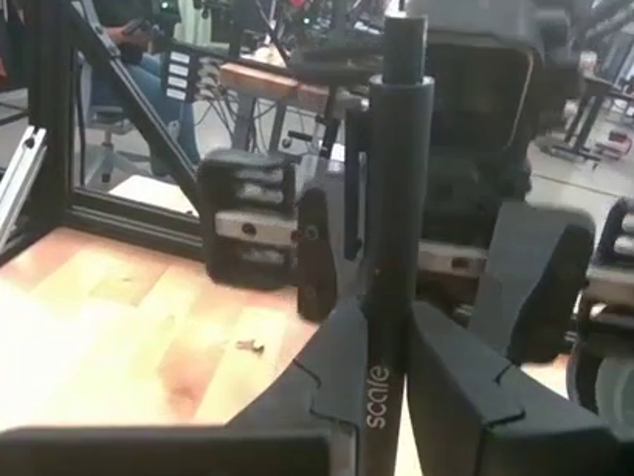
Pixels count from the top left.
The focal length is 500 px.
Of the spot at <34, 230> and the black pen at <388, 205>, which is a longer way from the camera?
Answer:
the spot at <34, 230>
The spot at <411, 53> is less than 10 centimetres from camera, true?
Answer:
yes
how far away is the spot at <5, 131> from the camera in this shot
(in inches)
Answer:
102.6 inches
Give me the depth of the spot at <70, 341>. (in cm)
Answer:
41.6 centimetres
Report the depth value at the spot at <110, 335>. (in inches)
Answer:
17.1 inches
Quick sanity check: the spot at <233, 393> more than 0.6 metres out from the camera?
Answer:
no
